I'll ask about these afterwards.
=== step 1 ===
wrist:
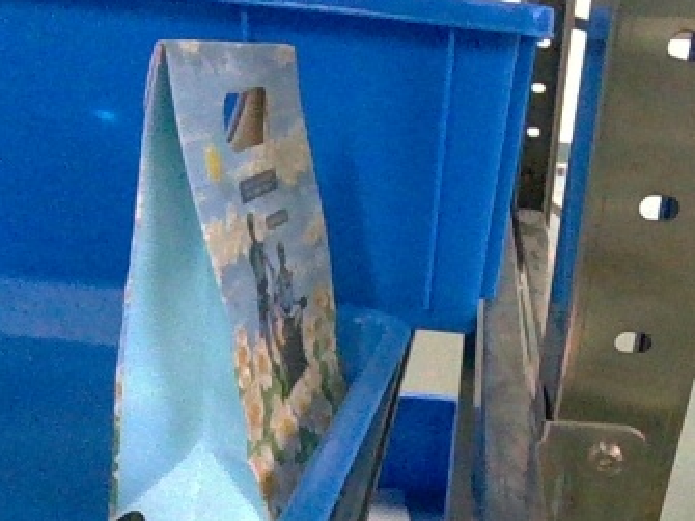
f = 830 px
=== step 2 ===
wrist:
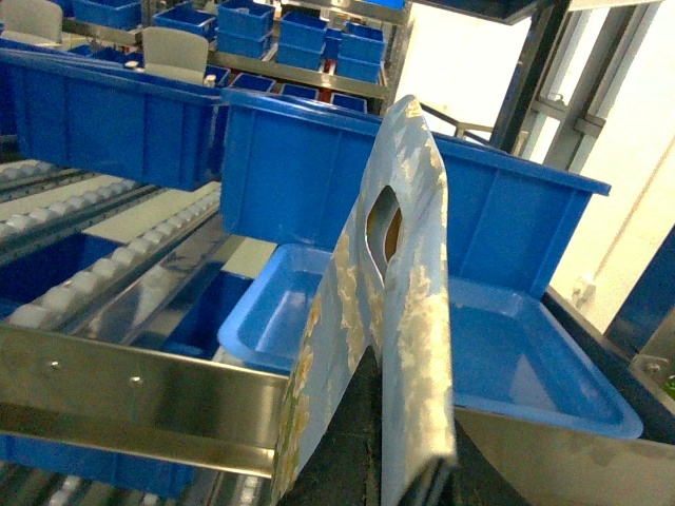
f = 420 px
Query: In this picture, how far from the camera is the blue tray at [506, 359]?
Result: 44.8 centimeters
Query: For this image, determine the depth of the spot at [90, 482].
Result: 80.1 centimeters
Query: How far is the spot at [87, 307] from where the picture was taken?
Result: 39.1 centimeters
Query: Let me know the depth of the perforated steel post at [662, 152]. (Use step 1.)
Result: 25.5 centimeters
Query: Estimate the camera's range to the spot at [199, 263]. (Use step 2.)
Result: 49.0 centimeters
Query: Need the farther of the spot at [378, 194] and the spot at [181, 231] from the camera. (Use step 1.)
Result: the spot at [378, 194]
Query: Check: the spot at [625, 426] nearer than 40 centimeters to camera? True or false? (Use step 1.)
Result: true
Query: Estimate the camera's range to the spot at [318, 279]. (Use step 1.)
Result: 35.2 centimeters
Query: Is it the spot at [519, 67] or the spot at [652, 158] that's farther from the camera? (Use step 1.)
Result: the spot at [519, 67]
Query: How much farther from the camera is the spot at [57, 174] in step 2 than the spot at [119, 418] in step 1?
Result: 47.8 centimeters
